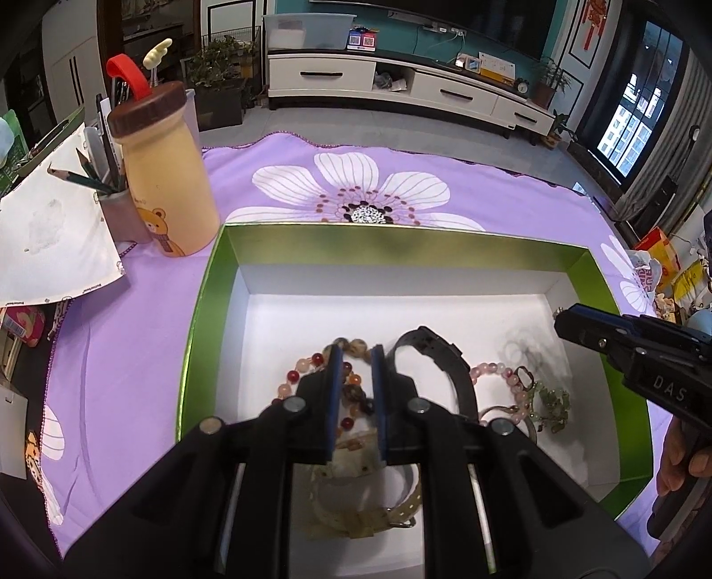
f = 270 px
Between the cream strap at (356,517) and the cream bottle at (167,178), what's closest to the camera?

The cream strap

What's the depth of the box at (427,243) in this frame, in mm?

About 158 mm

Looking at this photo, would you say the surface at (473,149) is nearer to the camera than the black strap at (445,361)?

No

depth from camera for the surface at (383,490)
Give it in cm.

About 12.8 cm

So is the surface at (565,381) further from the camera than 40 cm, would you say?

No

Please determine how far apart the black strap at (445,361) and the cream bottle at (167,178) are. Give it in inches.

About 9.2 in

